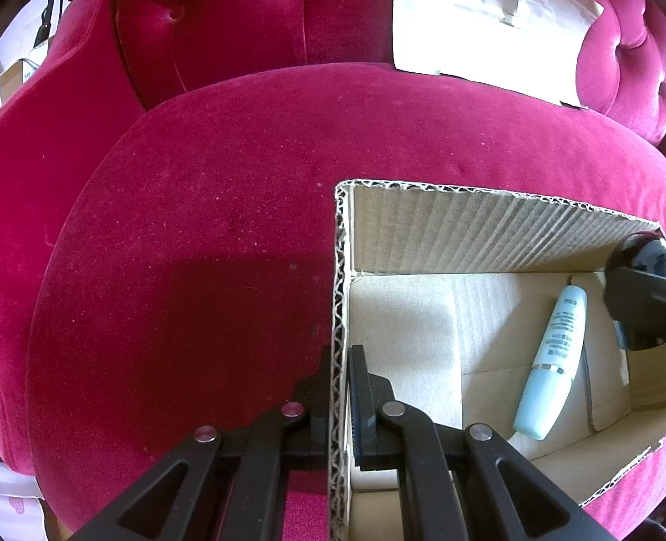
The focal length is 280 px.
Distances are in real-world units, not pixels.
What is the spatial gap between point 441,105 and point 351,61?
6.24 inches

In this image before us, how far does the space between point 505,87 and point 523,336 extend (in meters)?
0.308

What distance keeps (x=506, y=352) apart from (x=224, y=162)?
228 millimetres

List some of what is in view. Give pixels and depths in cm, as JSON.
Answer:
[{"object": "pale blue tube", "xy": [552, 359], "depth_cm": 10.0}, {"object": "open cardboard box", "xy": [481, 222], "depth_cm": 10.2}]

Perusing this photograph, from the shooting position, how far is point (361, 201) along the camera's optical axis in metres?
0.097

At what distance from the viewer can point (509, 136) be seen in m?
0.198

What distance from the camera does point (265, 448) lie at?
60 millimetres

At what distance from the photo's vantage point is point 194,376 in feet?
0.417

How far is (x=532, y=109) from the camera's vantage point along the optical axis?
222 mm

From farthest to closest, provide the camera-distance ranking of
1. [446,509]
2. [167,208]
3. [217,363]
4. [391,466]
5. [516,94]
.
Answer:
1. [516,94]
2. [167,208]
3. [217,363]
4. [391,466]
5. [446,509]

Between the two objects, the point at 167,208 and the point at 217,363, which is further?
the point at 167,208

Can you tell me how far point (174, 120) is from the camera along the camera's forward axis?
24.6 centimetres

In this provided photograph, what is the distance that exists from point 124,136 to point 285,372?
352mm

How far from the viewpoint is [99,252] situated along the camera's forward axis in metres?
0.169

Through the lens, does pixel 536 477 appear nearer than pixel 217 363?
Yes

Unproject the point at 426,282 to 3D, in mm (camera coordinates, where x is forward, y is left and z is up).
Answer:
(140, -48, -6)

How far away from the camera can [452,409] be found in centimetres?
11.3

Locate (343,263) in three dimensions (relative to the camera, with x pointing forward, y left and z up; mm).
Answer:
(78, -3, 2)
